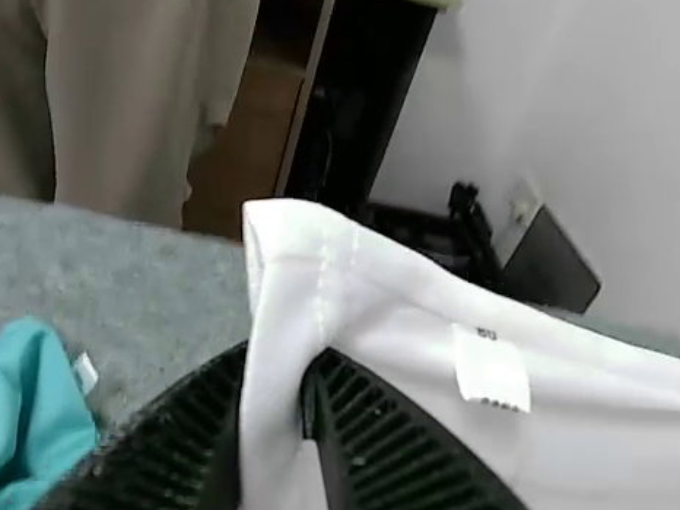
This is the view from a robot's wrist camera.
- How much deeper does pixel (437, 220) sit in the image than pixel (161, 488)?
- Pixel (437, 220) sits 1.33 m further back.
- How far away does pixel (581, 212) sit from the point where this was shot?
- Close to 1.08 m.
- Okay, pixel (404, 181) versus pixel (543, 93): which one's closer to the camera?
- Pixel (543, 93) is nearer.
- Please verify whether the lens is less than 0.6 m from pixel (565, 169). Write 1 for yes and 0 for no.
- 0
